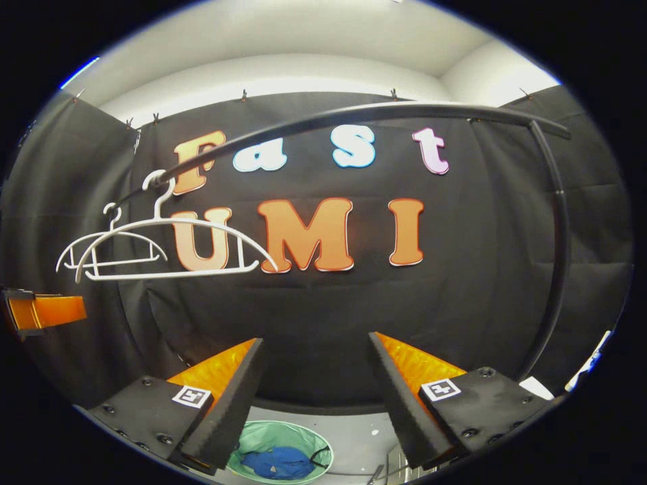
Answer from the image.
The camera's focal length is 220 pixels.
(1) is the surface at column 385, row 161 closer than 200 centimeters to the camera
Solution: yes
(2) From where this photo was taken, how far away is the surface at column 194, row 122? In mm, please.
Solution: about 780 millimeters
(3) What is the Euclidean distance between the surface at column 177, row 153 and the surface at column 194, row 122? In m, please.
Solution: about 0.205 meters
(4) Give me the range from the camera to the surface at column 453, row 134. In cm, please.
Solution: about 91.3 centimeters
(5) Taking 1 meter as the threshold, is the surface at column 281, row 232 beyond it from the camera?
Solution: no
